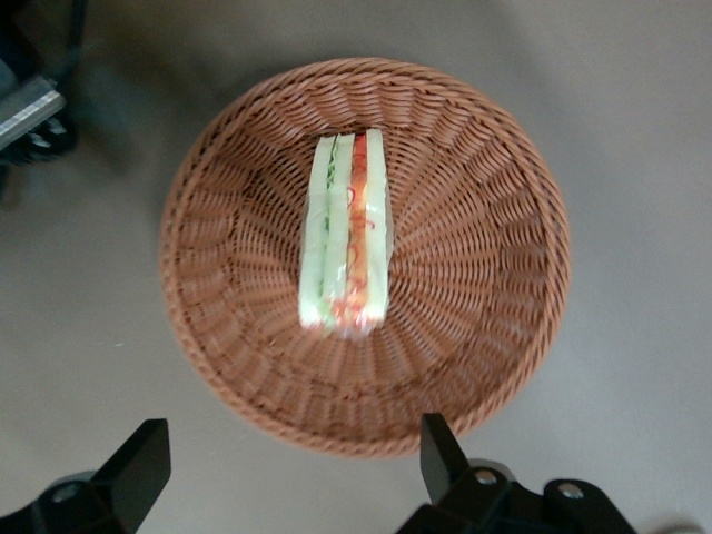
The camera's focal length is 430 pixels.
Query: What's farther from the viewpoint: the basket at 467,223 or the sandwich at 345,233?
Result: The farther one is the basket.
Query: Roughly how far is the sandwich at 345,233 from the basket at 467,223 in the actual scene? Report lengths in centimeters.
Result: 12.3 cm or so.
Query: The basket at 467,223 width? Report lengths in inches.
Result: It measures about 11.5 in.
